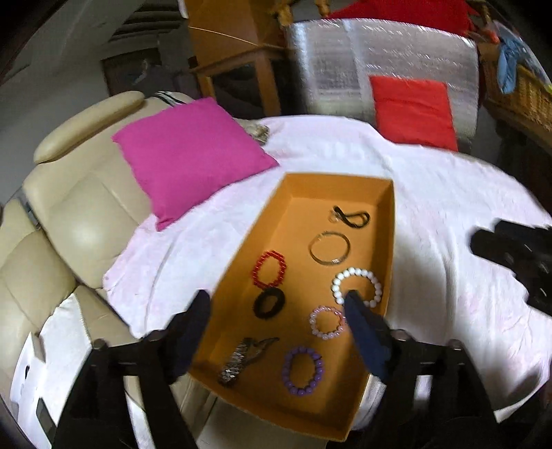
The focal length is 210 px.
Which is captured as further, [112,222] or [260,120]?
[260,120]

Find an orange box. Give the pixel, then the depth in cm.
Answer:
(391, 241), 24.3 cm

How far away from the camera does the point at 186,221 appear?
482 mm

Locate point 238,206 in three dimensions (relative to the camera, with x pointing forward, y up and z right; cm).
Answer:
(48.1, 7.0, -8.5)

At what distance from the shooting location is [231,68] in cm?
78.2

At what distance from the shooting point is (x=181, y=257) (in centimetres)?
39.4

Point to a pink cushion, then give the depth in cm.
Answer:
(190,152), 50.1 cm

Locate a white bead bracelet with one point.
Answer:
(370, 278)

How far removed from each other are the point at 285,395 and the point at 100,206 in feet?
1.99

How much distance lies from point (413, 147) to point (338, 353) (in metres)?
0.71

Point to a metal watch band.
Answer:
[242, 359]

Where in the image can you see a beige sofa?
[69,221]

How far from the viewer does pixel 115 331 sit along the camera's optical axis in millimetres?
310

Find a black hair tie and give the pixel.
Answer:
[268,303]

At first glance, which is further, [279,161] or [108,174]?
[279,161]

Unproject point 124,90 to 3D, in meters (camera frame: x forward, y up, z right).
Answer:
(2.590, 2.868, -2.958)

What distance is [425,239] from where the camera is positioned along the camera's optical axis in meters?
0.29

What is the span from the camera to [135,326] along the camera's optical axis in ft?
1.05

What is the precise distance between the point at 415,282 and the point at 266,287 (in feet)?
0.71

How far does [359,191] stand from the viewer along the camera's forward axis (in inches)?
13.77

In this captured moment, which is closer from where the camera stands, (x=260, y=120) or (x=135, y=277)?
(x=135, y=277)

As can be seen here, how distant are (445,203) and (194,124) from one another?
67.7 centimetres

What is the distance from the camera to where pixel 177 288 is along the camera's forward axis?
346 millimetres
